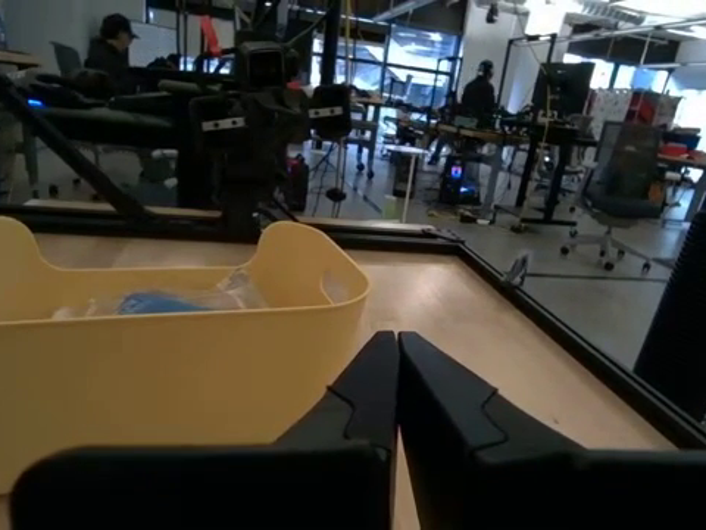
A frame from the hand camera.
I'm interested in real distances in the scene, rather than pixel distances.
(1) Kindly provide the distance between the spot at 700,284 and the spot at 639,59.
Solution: 208.4 inches
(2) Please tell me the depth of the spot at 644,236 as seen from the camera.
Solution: 171.6 inches
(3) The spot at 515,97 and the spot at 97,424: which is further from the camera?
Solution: the spot at 515,97
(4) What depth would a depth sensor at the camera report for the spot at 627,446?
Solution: 15.0 inches
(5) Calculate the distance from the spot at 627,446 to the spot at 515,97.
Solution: 216.3 inches
